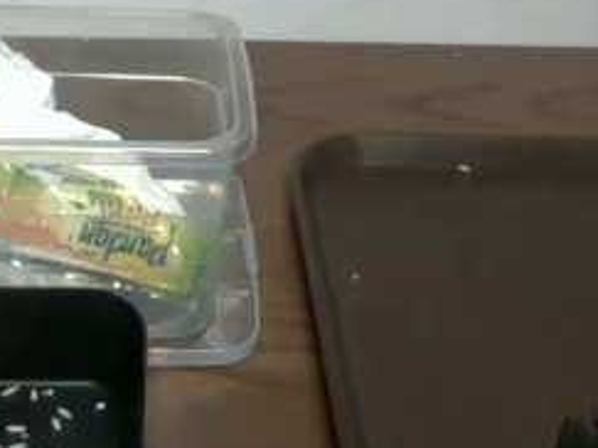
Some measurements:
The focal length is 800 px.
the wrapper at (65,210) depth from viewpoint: 0.358 meters.
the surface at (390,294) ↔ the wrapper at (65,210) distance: 0.156 meters.
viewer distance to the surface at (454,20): 0.633 meters.
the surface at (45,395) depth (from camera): 0.309 meters.
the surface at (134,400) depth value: 0.301 meters.
